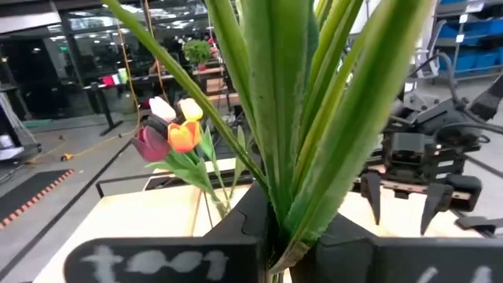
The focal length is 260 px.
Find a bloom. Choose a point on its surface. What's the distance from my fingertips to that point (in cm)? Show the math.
Where the fingertips would meet: at (276, 188), depth ≈ 11.0 cm
Bloom: at (184, 134), depth ≈ 33.0 cm
Forward = object depth − fingertip depth = 33.0 − 11.0 = 22.0 cm
Right of the fingertips ≈ -9.9 cm
Down from the fingertips ≈ -3.2 cm
Total distance = √(forward² + right² + down²) = √(22.0² + (-9.9)² + (-3.2)²) = 24.3 cm
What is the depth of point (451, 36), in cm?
371.8
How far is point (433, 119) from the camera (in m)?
0.426
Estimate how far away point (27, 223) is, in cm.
201.0
